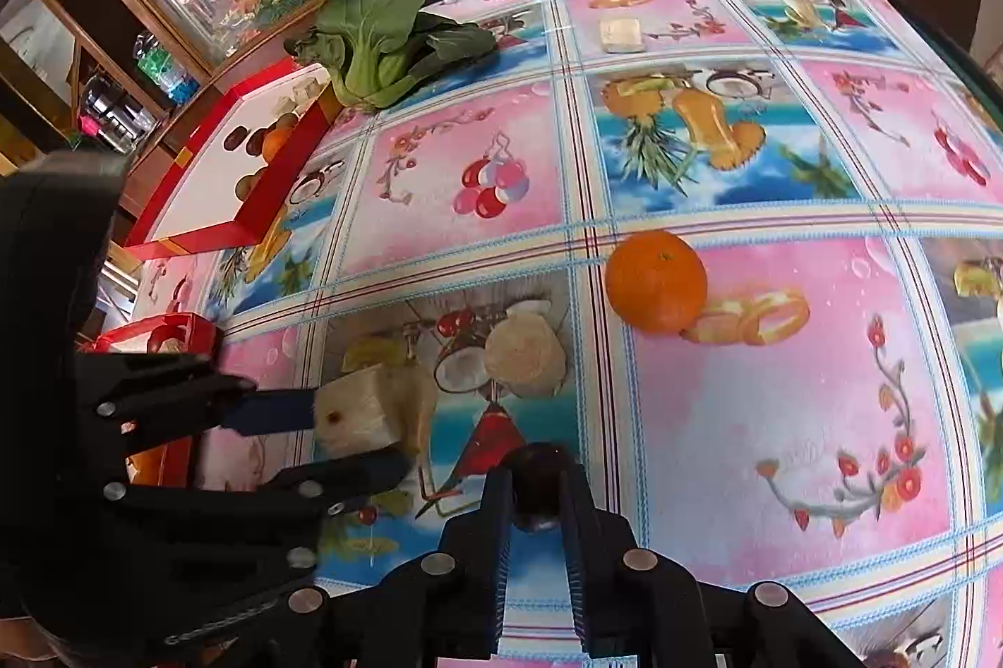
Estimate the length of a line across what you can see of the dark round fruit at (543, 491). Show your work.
True span ~ 2.9 cm
Edge pixels: (532, 443), (552, 528)
Span in pixels = sqrt((552 - 532)**2 + (528 - 443)**2) = 87 px
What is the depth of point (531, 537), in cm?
14.4
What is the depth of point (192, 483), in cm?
20.4
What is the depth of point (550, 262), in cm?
17.9
